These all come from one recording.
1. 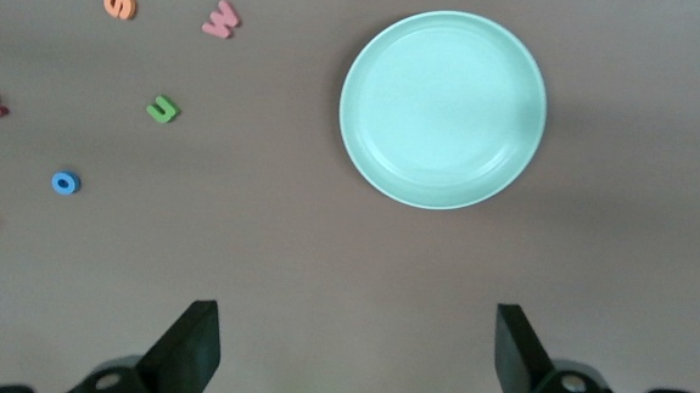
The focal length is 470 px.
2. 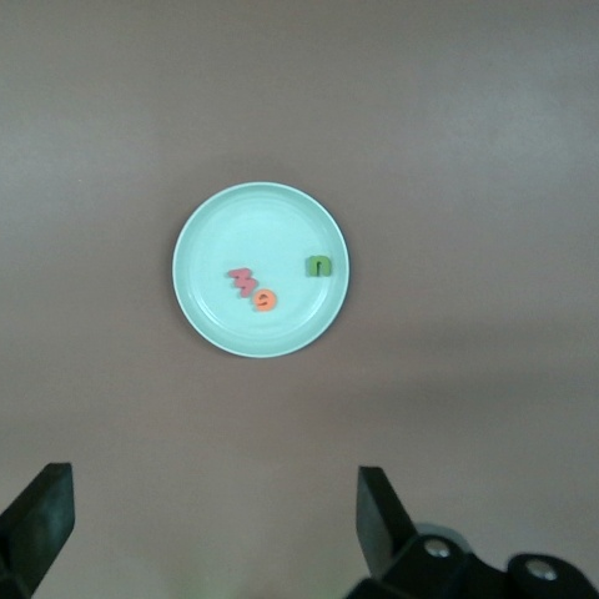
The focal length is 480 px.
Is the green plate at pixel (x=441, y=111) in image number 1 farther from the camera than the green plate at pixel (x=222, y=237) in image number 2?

No

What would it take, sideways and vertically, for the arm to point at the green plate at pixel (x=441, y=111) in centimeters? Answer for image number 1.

Right: 6 cm, then up: 6 cm

